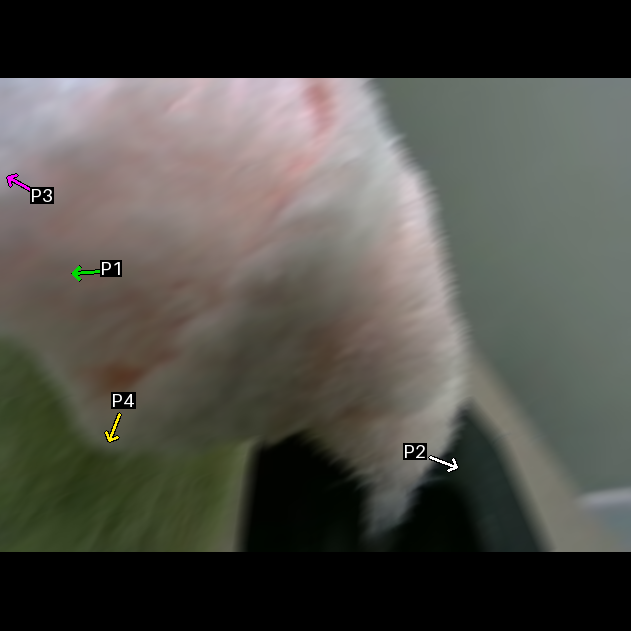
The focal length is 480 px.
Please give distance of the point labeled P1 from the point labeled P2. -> approx. 57 millimeters
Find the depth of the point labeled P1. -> approx. 64 millimeters
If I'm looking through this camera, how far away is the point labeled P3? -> approx. 61 millimeters
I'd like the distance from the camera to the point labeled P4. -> approx. 61 millimeters
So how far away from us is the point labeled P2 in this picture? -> approx. 63 millimeters
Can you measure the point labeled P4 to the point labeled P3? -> approx. 37 millimeters
